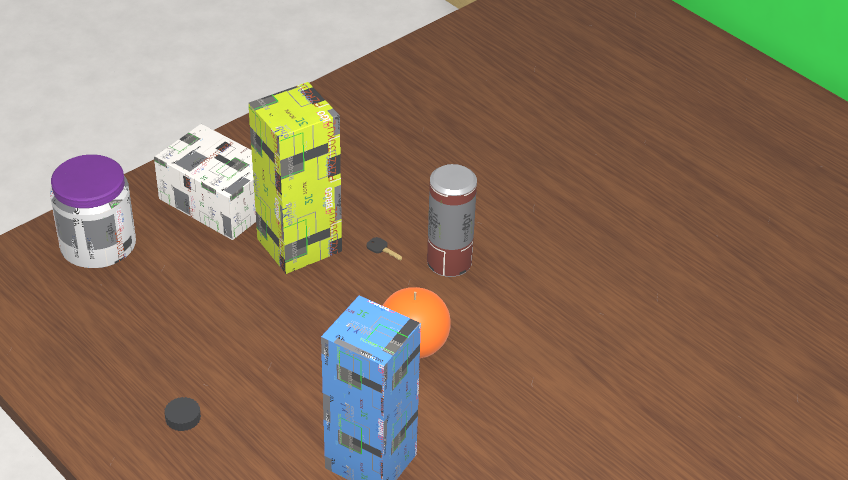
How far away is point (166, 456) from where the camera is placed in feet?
5.251

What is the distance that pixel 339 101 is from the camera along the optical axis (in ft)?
6.726

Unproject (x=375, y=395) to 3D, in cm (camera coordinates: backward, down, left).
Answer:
(-147.0, 14.8, 4.6)

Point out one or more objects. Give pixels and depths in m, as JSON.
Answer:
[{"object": "box", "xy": [370, 392], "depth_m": 1.471}, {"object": "can", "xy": [451, 220], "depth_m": 1.743}]

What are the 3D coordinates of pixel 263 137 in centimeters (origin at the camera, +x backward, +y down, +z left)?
(-170.6, -11.3, 17.7)

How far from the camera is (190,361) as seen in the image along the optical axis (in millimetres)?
1700

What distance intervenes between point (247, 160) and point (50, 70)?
1894 mm

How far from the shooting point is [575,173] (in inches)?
76.86

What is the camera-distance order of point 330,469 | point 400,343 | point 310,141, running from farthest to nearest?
point 310,141 > point 330,469 > point 400,343

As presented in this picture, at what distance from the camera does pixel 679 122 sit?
203.4cm

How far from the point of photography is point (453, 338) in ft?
5.692

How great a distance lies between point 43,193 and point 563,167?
1.646m

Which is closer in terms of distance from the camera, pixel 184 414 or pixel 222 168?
pixel 184 414

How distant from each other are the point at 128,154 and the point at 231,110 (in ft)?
0.873

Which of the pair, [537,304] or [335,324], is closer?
[335,324]

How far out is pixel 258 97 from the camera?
3543 millimetres

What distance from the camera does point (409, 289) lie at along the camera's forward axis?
1.692m

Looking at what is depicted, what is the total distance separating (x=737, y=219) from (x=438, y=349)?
44.3cm
